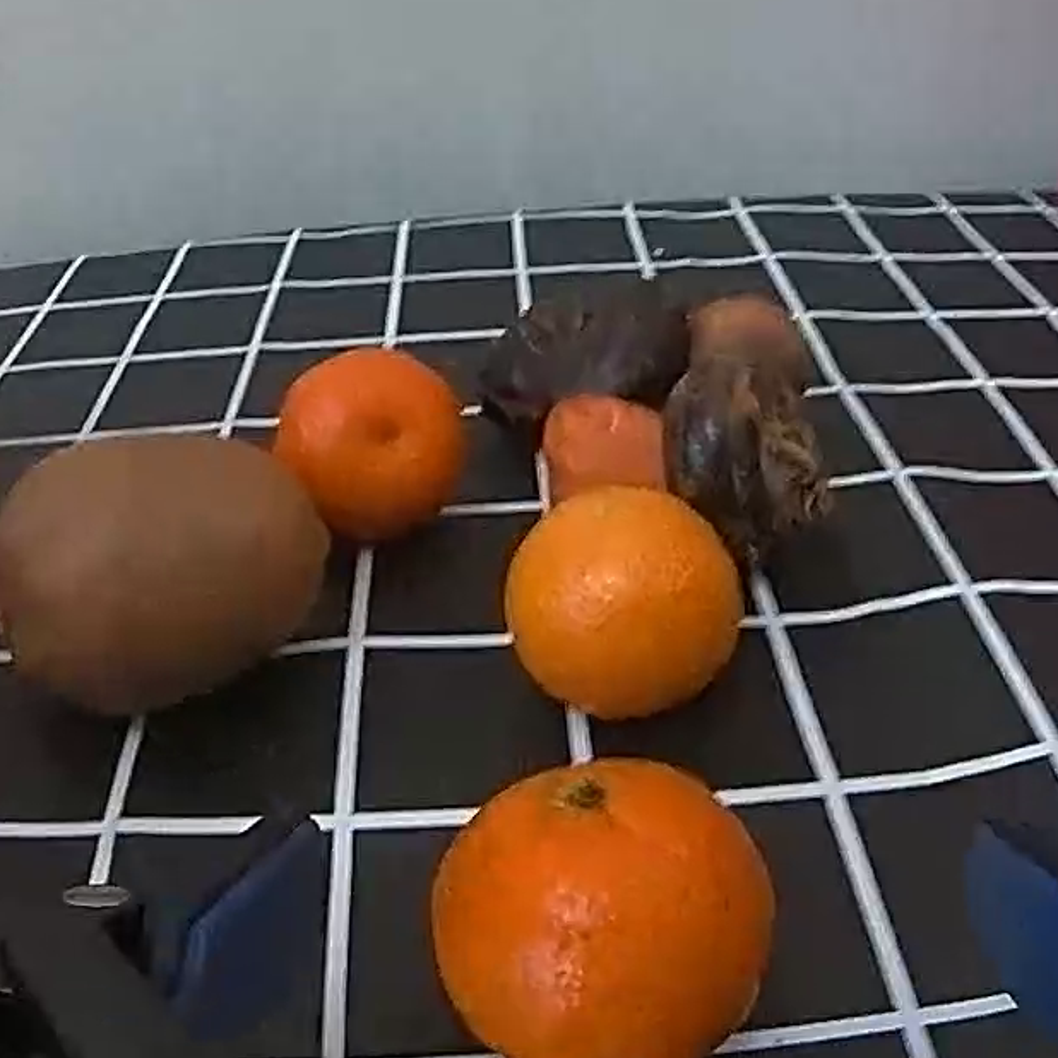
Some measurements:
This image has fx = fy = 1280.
The breadth of the orange fruit near [606, 901] is about 4.1 cm.
Comparing how far the kiwi near [149, 569] and the orange fruit near [606, 901] are from the camera, the farther is the kiwi.
A straight line from the orange fruit near [606, 901] to the kiwi near [149, 569] would be 10.0 cm long.
